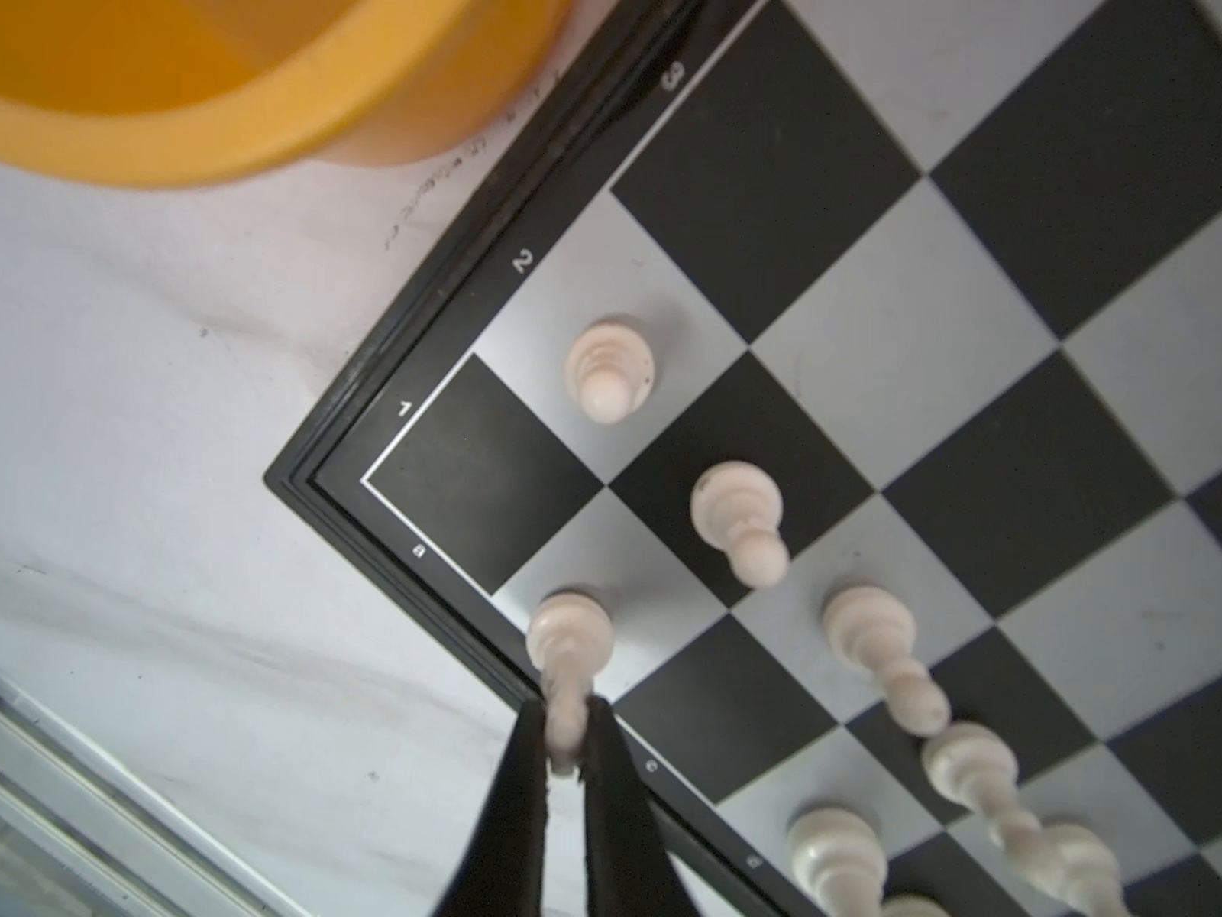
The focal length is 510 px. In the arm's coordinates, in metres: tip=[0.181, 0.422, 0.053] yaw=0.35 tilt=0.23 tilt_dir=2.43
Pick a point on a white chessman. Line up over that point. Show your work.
White chessman: at (570, 635)
Spot straight below the gripper: (555, 726)
Offset right in the image ≈ 0.002 m
Offset up in the image ≈ 0.010 m
Image right, in the arm's axes = (cos(yaw), sin(yaw)) = (cos(0.35), sin(0.35)) = (0.939, 0.343)
Image up, in the arm's axes = (-sin(yaw), cos(yaw)) = (-0.343, 0.939)
Move = offset right · image right + offset up · image up = 0.002 · (0.939, 0.343) + 0.010 · (-0.343, 0.939) = (-0.002, 0.010) m
New position = tip + move = (0.181, 0.422) + (-0.002, 0.010) = (0.179, 0.432) m
Distance to move = √((-0.002)² + 0.010²) = 0.010 m
Lined up before moving (within 0.02 m)? 0.010 < 0.02, so yes
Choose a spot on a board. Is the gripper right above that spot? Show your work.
Board: at (1021, 262)
Spot straight below the gripper: (555, 726)
Offset right in the image ≈ 0.075 m
Offset up in the image ≈ 0.077 m
Image right, in the arm's axes = (cos(yaw), sin(yaw)) = (cos(0.35), sin(0.35)) = (0.939, 0.343)
Image up, in the arm's axes = (-sin(yaw), cos(yaw)) = (-0.343, 0.939)
Move = offset right · image right + offset up · image up = 0.075 · (0.939, 0.343) + 0.077 · (-0.343, 0.939) = (0.044, 0.098) m
New position = tip + move = (0.181, 0.422) + (0.044, 0.098) = (0.225, 0.520) m
Distance to move = √(0.044² + 0.098²) = 0.107 m
Lined up (within 0.02 m)? 0.107 ≥ 0.02, so no
